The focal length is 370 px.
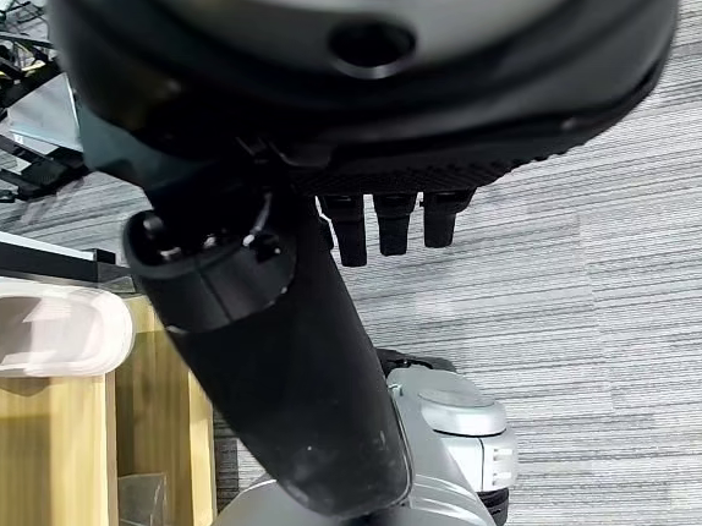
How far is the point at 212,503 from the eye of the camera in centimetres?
51.8

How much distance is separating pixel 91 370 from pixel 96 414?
54mm

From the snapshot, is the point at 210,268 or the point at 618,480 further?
the point at 618,480

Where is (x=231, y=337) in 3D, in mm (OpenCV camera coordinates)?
(-20, 13, 63)

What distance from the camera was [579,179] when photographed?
57.3 cm

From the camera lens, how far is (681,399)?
48.9 centimetres

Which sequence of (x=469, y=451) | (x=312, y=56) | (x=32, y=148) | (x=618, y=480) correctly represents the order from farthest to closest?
(x=32, y=148) > (x=618, y=480) > (x=469, y=451) > (x=312, y=56)

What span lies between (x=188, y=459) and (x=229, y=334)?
23.28 inches

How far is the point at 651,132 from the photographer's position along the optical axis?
21.97 inches

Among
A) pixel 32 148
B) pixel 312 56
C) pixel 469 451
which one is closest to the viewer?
pixel 312 56

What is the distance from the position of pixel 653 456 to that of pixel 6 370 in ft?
2.595

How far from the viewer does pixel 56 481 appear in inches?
15.26

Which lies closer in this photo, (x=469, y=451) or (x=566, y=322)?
(x=469, y=451)

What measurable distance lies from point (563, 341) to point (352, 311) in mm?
560

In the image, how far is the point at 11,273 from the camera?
338 mm

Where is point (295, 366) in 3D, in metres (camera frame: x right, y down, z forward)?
(-0.011, 0.020, 0.069)

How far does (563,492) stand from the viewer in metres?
0.502

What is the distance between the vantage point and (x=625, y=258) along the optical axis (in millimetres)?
537

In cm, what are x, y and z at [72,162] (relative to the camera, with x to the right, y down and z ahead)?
(-56.8, -20.4, 78.1)

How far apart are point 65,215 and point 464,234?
83.0cm

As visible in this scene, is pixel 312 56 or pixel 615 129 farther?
pixel 615 129

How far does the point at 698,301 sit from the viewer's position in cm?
50.5

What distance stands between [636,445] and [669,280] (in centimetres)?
23.5
